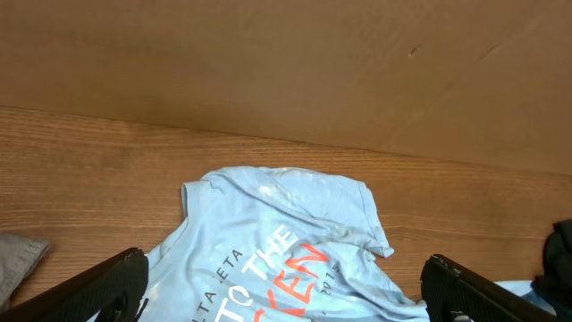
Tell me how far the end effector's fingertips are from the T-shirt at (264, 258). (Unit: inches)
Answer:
13.0 inches
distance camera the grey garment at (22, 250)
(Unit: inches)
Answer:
11.0 inches
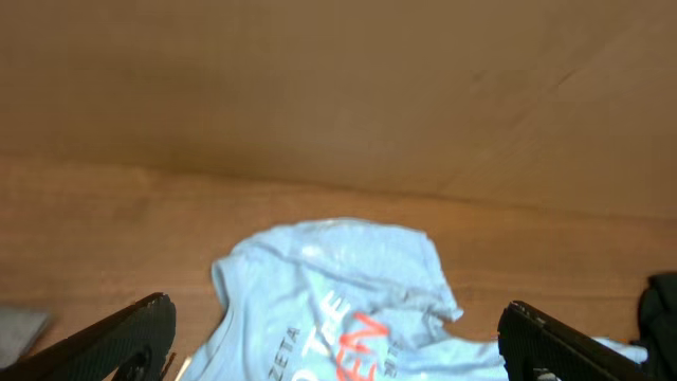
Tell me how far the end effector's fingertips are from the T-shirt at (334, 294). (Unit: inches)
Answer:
14.0 inches
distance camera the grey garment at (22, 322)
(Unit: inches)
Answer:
11.0 inches
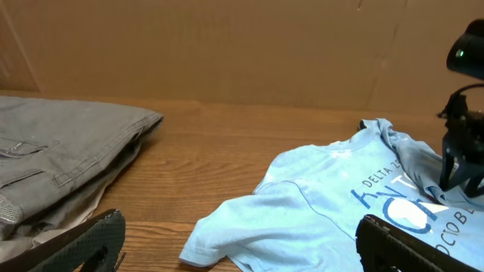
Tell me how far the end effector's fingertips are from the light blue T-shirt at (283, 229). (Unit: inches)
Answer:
8.2 inches
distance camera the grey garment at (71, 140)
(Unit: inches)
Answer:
11.9 inches
